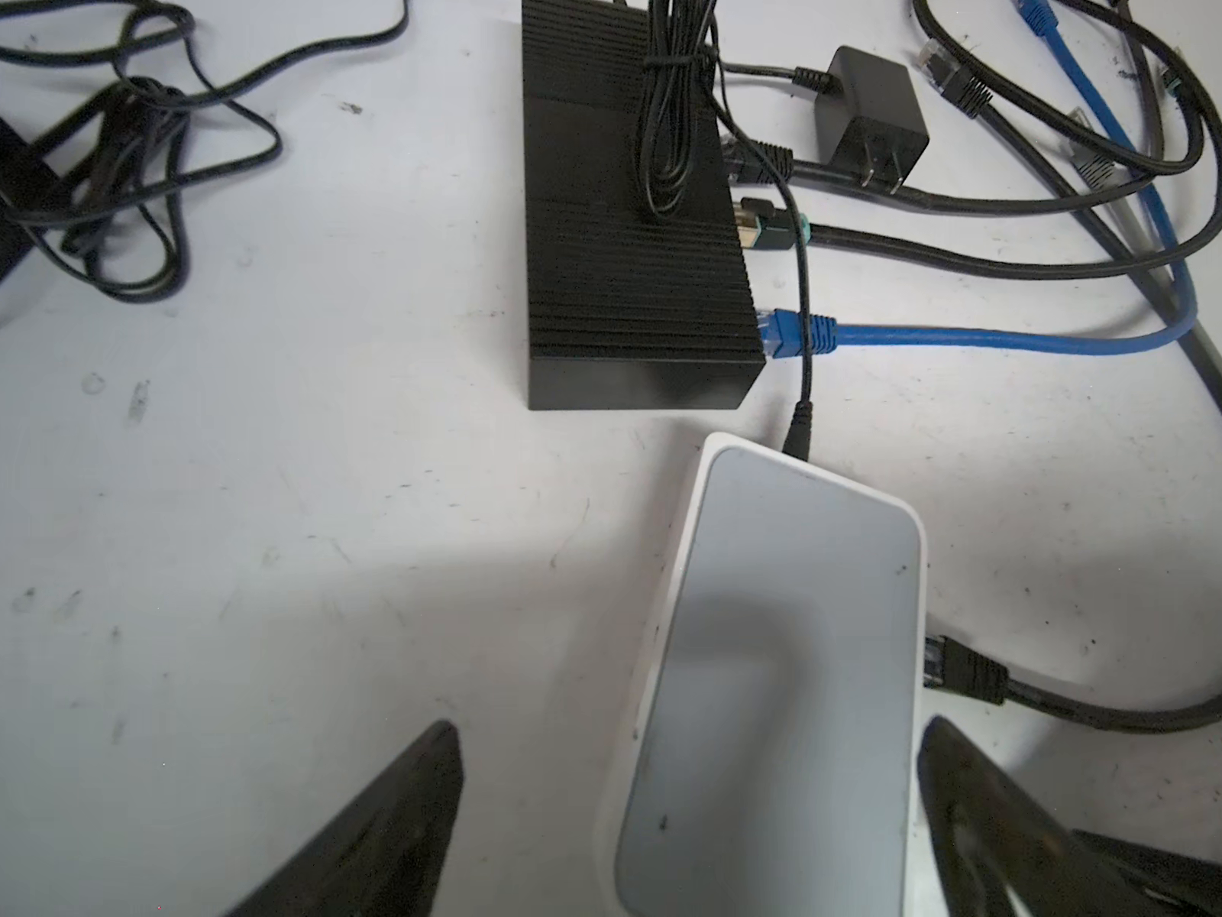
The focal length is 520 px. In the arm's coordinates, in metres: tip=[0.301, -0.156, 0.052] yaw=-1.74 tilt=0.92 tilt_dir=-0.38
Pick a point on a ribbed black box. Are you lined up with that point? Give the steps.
Ribbed black box: pixel (641, 313)
Where the gripper would land, going straight down: (657, 738)
Error right in the picture ≈ -0.008 m
Error up in the picture ≈ 0.098 m
Picture right, in the arm's axes = (cos(yaw), sin(yaw)) = (cos(-1.74), sin(-1.74)) = (-0.168, -0.986)
Picture up, in the arm's axes = (-sin(yaw), cos(yaw)) = (0.986, -0.168)
Move = error right × picture right + error up × picture up = -0.008 × (-0.168, -0.986) + 0.098 × (0.986, -0.168) = (0.098, -0.009) m
Goal = tip + move = (0.301, -0.156) + (0.098, -0.009) = (0.399, -0.165) m
Distance to move = √(0.098² + (-0.009)²) = 0.098 m
Lined up (within 0.02 m)? 0.098 ≥ 0.02, so no
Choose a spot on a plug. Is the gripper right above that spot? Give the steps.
Plug: pixel (870, 119)
Where the gripper would land, going straight down: (657, 738)
Error right in the picture ≈ 0.080 m
Error up in the picture ≈ 0.199 m
Picture right, in the arm's axes = (cos(yaw), sin(yaw)) = (cos(-1.74), sin(-1.74)) = (-0.168, -0.986)
Picture up, in the arm's axes = (-sin(yaw), cos(yaw)) = (0.986, -0.168)
Move = error right × picture right + error up × picture up = 0.080 × (-0.168, -0.986) + 0.199 × (0.986, -0.168) = (0.183, -0.112) m
Goal = tip + move = (0.301, -0.156) + (0.183, -0.112) = (0.484, -0.268) m
Distance to move = √(0.183² + (-0.112)²) = 0.215 m
Lined up (within 0.02 m)? 0.215 ≥ 0.02, so no
